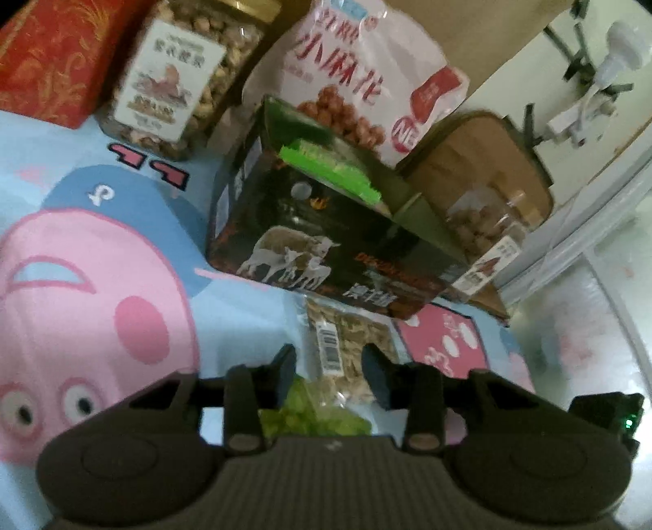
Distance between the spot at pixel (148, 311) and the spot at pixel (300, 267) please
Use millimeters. Close to 97 millimeters.
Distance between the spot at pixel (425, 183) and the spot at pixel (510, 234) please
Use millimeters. Close to 155 millimeters.
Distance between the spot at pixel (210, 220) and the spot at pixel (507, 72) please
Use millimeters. Close to 422 millimeters.
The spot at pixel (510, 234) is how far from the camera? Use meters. I'd say 0.314 meters.
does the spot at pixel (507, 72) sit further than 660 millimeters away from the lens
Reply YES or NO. NO
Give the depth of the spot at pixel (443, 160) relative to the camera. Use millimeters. It's 391 millimeters away.
